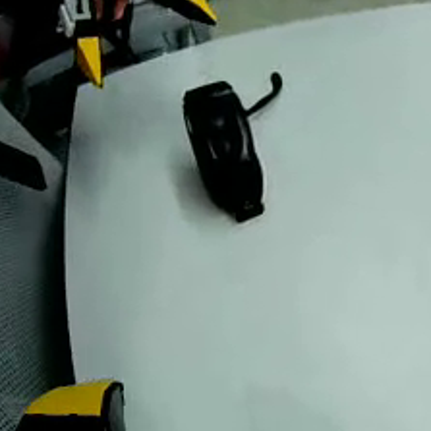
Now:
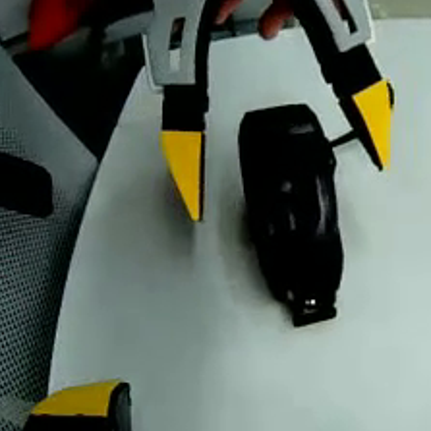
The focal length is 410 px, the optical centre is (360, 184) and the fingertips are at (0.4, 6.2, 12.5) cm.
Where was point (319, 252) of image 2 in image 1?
[246, 168]
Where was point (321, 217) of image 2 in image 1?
[244, 143]
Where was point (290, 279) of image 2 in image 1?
[231, 191]
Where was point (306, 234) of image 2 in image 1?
[235, 155]
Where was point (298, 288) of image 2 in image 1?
[236, 197]
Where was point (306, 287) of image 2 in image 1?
[241, 194]
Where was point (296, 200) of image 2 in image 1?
[227, 132]
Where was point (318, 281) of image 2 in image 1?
[248, 188]
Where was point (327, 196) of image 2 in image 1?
[248, 131]
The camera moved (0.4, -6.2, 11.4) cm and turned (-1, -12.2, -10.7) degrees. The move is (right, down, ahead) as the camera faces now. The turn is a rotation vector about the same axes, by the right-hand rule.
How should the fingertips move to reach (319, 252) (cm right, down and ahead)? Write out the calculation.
In image 1: (246, 168)
Lens distortion: small
Without the rotation = (246, 168) rotated by (1, 12.2, 10.7) degrees = (341, 149)
Parallax in y = 149 - 252 = -103 px
Pixels from centre = 149 - 184 = -35 px
Depth = (focal length · move down - pixels from centre · move ahead) / parallax = (410 · (-6.2) - (-35) · 11.4) / (-103) = (-2542 - (-399)) / (-103) = -2143 / (-103) = 20.8 cm
Right of the camera = (x - centre x) · depth / focal length = (319 - 360) · 20.8 / 410 = -2.1 cm
Down from the camera = (y - centre y) · depth / focal length = (252 - 184) · 20.8 / 410 = 3.4 cm
From the fingertips = (right, down, depth) - fingertips = (-2.1, 3.4, 20.8) - (0.4, 6.2, 12.5) = (-2.5, -2.8, 8.3) cm
Would closing now pinch that exact spot? no
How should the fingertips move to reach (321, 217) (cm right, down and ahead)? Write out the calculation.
In image 1: (244, 143)
Lens distortion: small
Without the rotation = (244, 143) rotated by (1, 12.2, 10.7) degrees = (343, 125)
Parallax in y = 125 - 217 = -92 px
Pixels from centre = 125 - 184 = -59 px
Depth = (focal length · move down - pixels from centre · move ahead) / parallax = (410 · (-6.2) - (-59) · 11.4) / (-92) = (-2542 - (-672.6)) / (-92) = -1869.4 / (-92) = 20.3 cm
Right of the camera = (x - centre x) · depth / focal length = (321 - 360) · 20.3 / 410 = -1.9 cm
Down from the camera = (y - centre y) · depth / focal length = (217 - 184) · 20.3 / 410 = 1.6 cm
From the fingertips = (right, down, depth) - fingertips = (-1.9, 1.6, 20.3) - (0.4, 6.2, 12.5) = (-2.3, -4.6, 7.8) cm
Would closing now pinch that exact spot? no
